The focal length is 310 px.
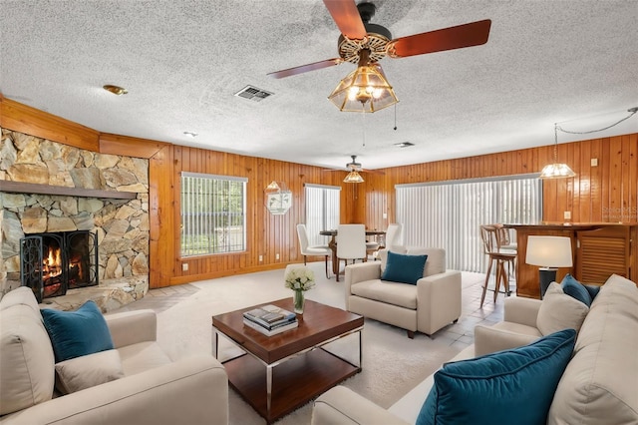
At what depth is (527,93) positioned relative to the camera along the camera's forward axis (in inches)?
120

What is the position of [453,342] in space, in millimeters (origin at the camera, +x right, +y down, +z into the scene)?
(1298, 1259, 2953)

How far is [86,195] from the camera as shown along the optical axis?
154 inches

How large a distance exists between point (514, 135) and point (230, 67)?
4295 millimetres

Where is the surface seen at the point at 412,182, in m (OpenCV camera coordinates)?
(2.28, -0.74, 7.45)

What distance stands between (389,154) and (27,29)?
5.34 metres

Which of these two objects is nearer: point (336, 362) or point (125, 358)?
point (125, 358)

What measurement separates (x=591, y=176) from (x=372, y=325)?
4.57m

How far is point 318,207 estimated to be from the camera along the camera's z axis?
7.82m

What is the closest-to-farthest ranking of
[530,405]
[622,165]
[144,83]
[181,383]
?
[530,405] < [181,383] < [144,83] < [622,165]

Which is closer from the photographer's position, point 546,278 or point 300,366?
point 300,366

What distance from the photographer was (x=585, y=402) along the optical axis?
2.58 feet

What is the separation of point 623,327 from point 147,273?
17.9 feet

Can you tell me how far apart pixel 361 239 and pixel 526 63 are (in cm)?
358

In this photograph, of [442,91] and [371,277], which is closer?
[442,91]

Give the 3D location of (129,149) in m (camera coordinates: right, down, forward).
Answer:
(-2.95, -0.98, 4.75)

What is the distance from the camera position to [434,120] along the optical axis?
394 cm

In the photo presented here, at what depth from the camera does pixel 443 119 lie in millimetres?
3906

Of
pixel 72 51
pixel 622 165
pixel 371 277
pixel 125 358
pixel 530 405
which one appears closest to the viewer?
pixel 530 405

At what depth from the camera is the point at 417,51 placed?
1.69m

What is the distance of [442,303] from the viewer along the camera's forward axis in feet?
10.1

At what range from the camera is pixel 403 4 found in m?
1.78

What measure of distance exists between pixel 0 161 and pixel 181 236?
266 cm
